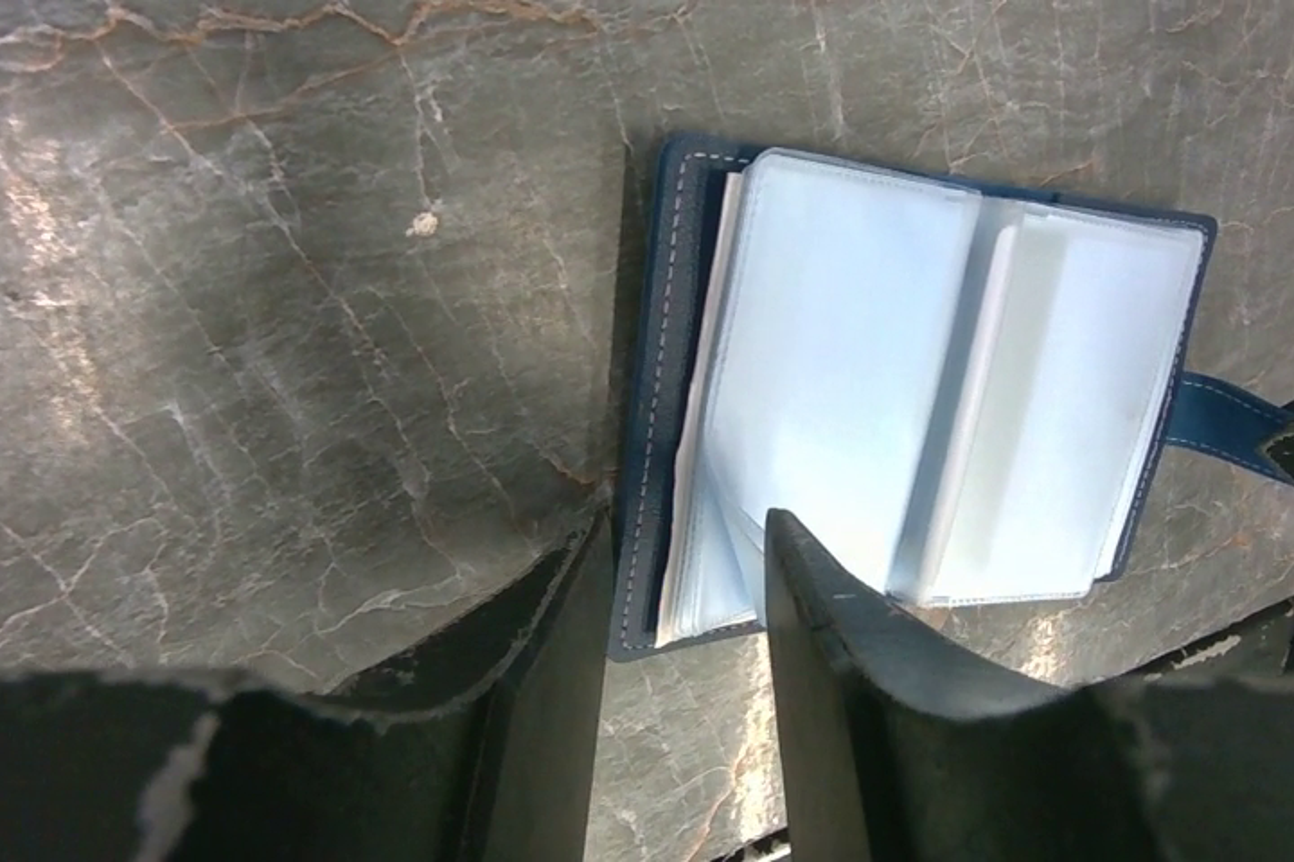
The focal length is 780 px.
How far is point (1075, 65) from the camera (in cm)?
17.7
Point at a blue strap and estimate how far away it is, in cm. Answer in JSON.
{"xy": [1224, 421], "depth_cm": 20.5}
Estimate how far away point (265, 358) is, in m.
0.12
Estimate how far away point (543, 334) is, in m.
0.14
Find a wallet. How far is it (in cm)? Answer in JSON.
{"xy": [913, 381], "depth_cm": 16.7}
